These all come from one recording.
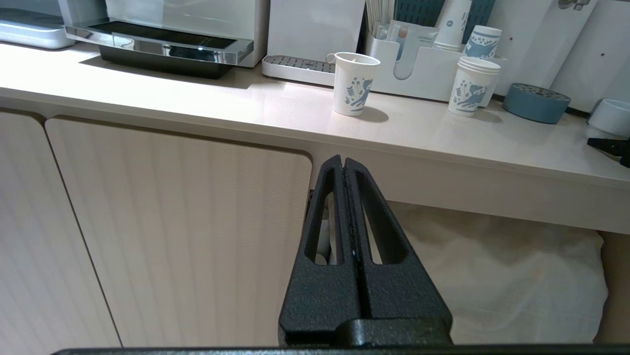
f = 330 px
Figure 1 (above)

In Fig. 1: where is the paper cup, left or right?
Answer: right
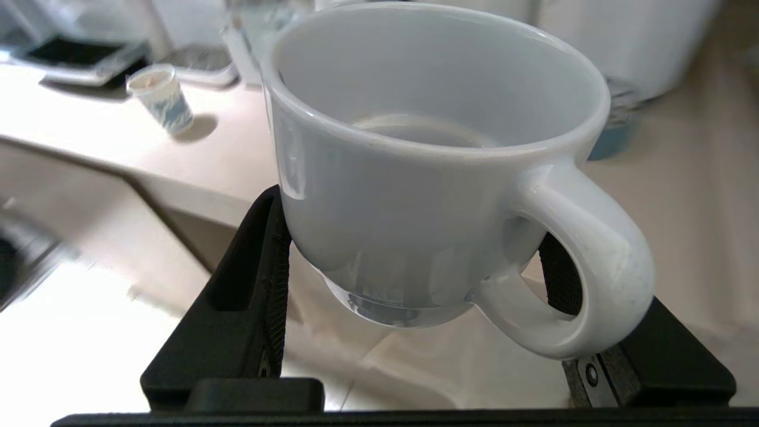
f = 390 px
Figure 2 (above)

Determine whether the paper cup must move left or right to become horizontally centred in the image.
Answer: right
